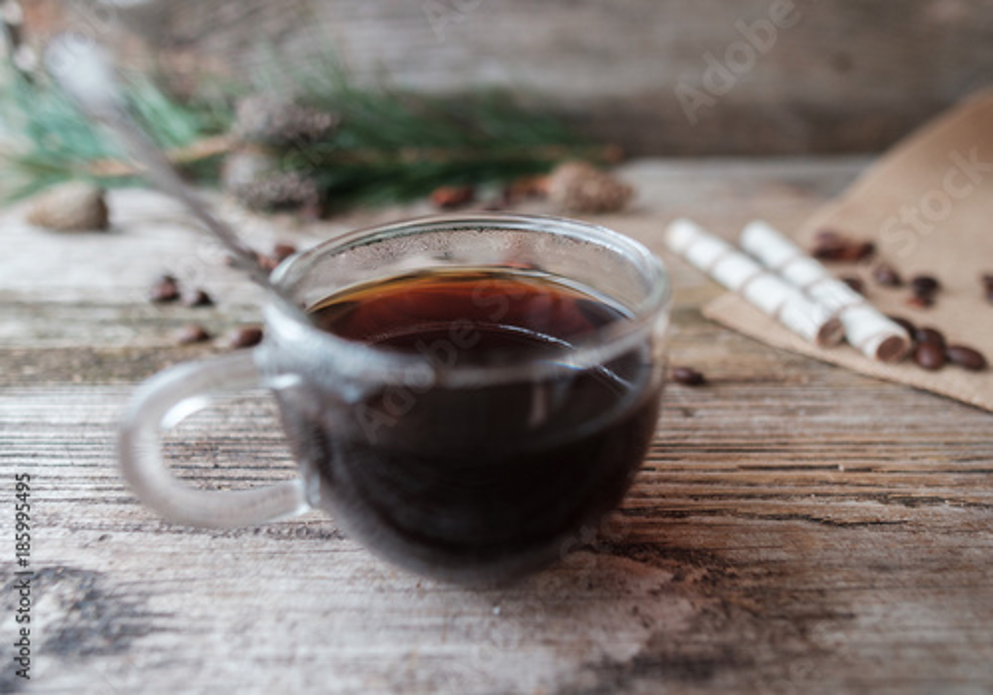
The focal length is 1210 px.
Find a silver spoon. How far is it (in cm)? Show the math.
Location: (114, 114)
Edges: (52, 40), (306, 320)
Size in the image = √((306 − 52)² + (320 − 40)²) = 378 px
Real size ≈ 8.1 cm
Distance from the camera = focal length × real size / size in the image = 1210 × 8.1 / 378 = 25.9 cm
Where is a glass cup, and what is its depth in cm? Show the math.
Location: (437, 406)
Edges: (124, 461), (664, 354)
Size in the image = √((664 − 124)² + (461 − 354)²) = 550 px
Real size ≈ 11.4 cm
Distance from the camera = focal length × real size / size in the image = 1210 × 11.4 / 550 = 25.1 cm
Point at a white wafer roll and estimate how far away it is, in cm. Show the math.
Location: (753, 282)
Edges: (670, 227), (841, 338)
Size in the image = √((841 − 670)² + (338 − 227)²) = 204 px
Real size ≈ 6.9 cm
Distance from the camera = focal length × real size / size in the image = 1210 × 6.9 / 204 = 40.9 cm
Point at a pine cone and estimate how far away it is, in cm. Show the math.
Location: (283, 122)
Edges: (237, 118), (336, 126)
Size in the image = √((336 − 237)² + (126 − 118)²) = 99 px
Real size ≈ 4.1 cm
Distance from the camera = focal length × real size / size in the image = 1210 × 4.1 / 99 = 50.1 cm
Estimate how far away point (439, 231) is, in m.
0.292
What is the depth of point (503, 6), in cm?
59.1
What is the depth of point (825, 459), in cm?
32.0
